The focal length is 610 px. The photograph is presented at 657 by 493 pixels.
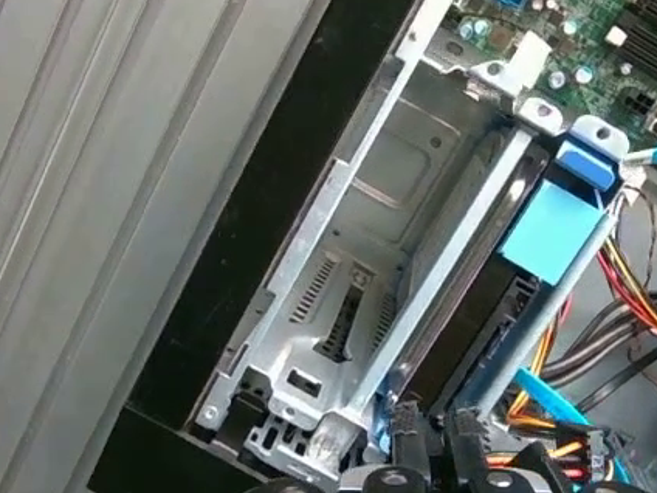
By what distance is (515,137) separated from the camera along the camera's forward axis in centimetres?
17.6

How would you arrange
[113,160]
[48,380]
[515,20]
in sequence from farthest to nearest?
1. [48,380]
2. [113,160]
3. [515,20]

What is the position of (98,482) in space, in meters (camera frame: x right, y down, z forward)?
(-0.073, 0.075, 0.208)

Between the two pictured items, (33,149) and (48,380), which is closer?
(33,149)

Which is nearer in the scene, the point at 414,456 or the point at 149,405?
the point at 414,456

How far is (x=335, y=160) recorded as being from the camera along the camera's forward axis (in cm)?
17.4

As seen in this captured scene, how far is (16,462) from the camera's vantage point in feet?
1.435

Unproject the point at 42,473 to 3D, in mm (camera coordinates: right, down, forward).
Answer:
(-189, 150, 436)

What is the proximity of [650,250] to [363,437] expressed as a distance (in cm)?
21.2

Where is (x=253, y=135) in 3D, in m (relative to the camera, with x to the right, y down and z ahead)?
(-0.042, -0.063, 0.351)

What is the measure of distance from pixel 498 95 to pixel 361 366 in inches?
4.52

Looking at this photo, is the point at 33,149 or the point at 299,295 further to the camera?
the point at 33,149

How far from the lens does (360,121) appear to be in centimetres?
17.1

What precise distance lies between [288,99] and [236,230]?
40 mm

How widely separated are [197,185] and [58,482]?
0.756 feet

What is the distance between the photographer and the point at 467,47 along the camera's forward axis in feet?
0.999

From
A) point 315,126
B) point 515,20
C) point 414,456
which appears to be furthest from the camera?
point 515,20

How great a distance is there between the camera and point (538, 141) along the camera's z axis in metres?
0.178

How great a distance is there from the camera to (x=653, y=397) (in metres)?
0.345

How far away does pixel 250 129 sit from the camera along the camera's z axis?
351 millimetres

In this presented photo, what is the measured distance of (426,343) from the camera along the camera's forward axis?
0.201m

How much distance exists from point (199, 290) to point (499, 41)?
0.658 ft

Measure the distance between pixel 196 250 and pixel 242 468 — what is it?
196mm
